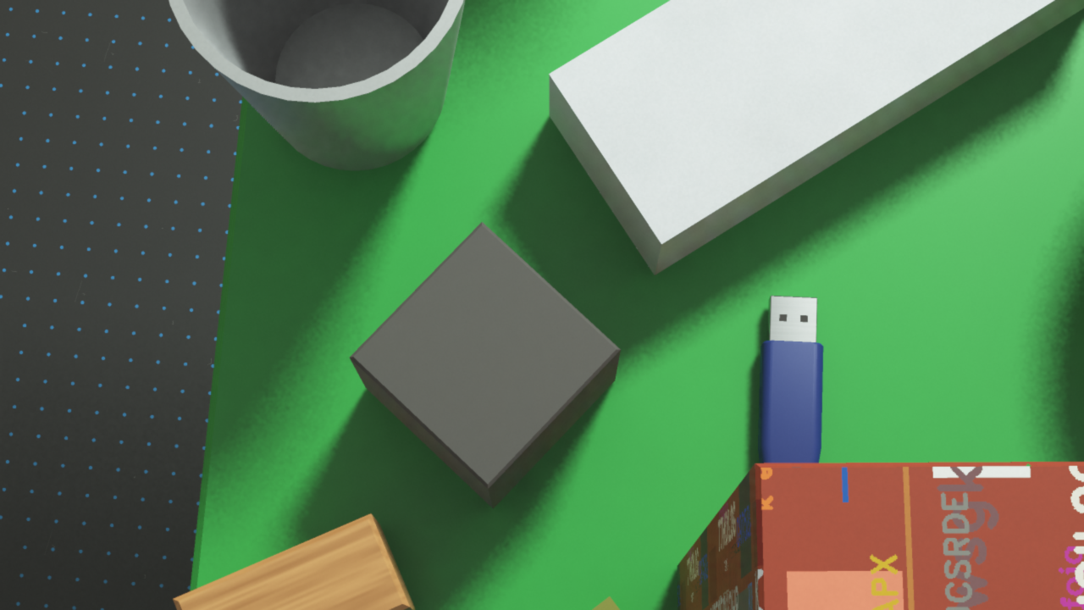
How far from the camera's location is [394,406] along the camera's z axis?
0.499m

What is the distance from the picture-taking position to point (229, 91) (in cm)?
135.1

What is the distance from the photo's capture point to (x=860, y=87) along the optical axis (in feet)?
1.662

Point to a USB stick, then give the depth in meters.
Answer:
(791, 384), 0.518 meters

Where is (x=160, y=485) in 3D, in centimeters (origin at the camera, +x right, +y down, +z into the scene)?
(-24.0, 11.4, 129.9)

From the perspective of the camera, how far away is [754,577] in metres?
0.321

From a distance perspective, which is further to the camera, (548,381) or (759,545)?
(548,381)

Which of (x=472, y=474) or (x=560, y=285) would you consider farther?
(x=560, y=285)

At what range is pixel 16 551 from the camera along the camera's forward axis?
1291 mm

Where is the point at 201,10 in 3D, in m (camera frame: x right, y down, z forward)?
(-0.077, -0.067, 0.468)

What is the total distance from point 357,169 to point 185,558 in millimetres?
797

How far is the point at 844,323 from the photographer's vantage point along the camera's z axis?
0.530 metres

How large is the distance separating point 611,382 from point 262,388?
0.089 meters

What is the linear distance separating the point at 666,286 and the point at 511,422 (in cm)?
7.3

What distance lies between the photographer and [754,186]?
502 millimetres

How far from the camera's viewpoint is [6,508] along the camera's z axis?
129.6 cm

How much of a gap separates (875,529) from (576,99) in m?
0.212

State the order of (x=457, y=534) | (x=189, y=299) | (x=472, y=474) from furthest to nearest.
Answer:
(x=189, y=299) > (x=457, y=534) > (x=472, y=474)
